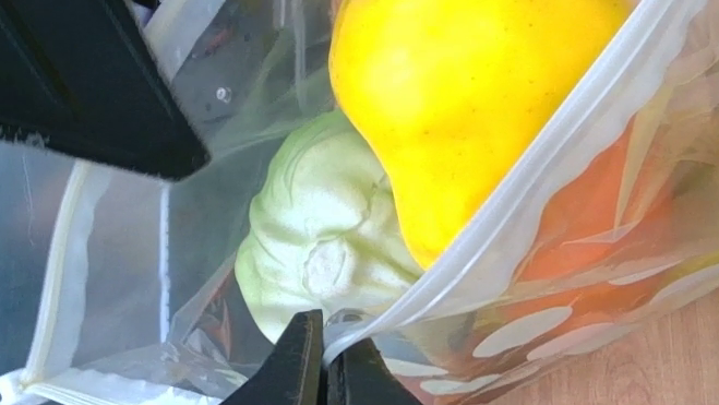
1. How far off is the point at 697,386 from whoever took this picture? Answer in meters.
Approximately 0.309m.
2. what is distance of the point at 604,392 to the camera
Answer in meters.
0.332m or so.
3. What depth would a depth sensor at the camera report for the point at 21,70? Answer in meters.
It's 0.148m away.
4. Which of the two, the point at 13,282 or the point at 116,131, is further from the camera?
The point at 13,282 is more distant.
